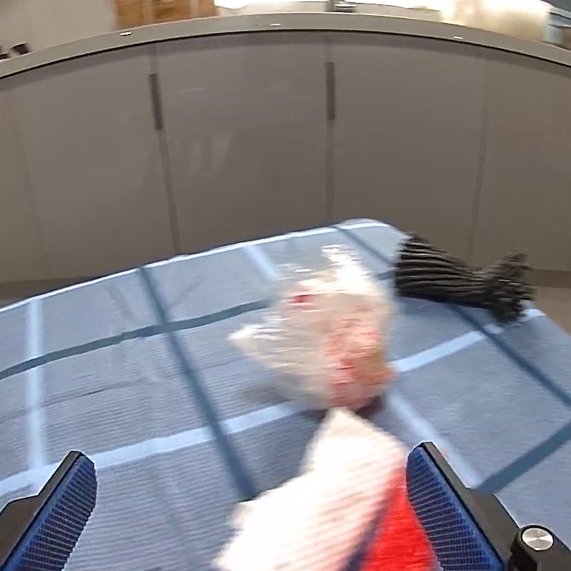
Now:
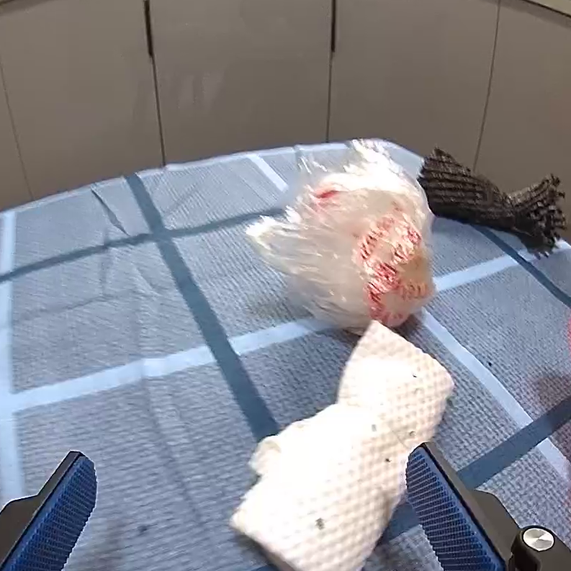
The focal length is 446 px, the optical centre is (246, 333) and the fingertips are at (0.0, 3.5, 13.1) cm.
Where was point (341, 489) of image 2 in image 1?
[301, 540]
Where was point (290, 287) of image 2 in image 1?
[272, 378]
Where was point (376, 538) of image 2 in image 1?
out of view
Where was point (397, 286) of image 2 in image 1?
[360, 375]
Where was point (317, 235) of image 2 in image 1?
[293, 334]
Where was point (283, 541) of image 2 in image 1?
out of view
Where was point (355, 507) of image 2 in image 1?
[312, 554]
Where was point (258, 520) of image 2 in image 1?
[235, 563]
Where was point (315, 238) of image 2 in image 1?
[291, 337]
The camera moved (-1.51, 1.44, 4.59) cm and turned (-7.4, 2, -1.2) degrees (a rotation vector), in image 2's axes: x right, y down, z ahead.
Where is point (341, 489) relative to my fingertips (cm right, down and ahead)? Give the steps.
In image 1: (301, 540)
Lens distortion: significant, but it mostly cancels in the depth
Corrected for the turn = (301, 540) rotated by (7.4, -2, 1.2) degrees = (279, 474)
Shift in x = 279 - 341 = -62 px
Pixels from centre = 279 - 246 = 33 px
Depth = (focal length * move right - pixels from centre * move ahead) / shift = (446 * (-1.51) - 33 * 4.59) / (-62) = (-673.46 - 151.47) / (-62) = -824.93 / (-62) = 13.3 cm
Right of the camera ~ 3.0 cm
Down from the camera ~ 4.9 cm
Offset = (right, down, depth) - fingertips = (3.0, 4.9, 13.3) - (0.0, 3.5, 13.1) = (3.0, 1.4, 0.2) cm
Is that point where the fingertips would close? maybe
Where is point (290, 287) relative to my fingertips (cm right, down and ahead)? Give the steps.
In image 1: (272, 378)
Lens distortion: small
Corrected for the turn = (272, 378) rotated by (7.4, -2, 1.2) degrees = (256, 321)
Shift in x = 256 - 290 = -34 px
Pixels from centre = 256 - 246 = 10 px
Depth = (focal length * move right - pixels from centre * move ahead) / shift = (446 * (-1.51) - 10 * 4.59) / (-34) = (-673.46 - 45.9) / (-34) = -719.36 / (-34) = 21.2 cm
Right of the camera = (x - centre x) * depth / focal length = (290 - 246) * 21.2 / 446 = 2.1 cm
Down from the camera = (y - centre y) * depth / focal length = (287 - 333) * 21.2 / 446 = -2.2 cm
Offset = (right, down, depth) - fingertips = (2.1, -2.2, 21.2) - (0.0, 3.5, 13.1) = (2.1, -5.7, 8.1) cm
Is that point where the fingertips would close? no
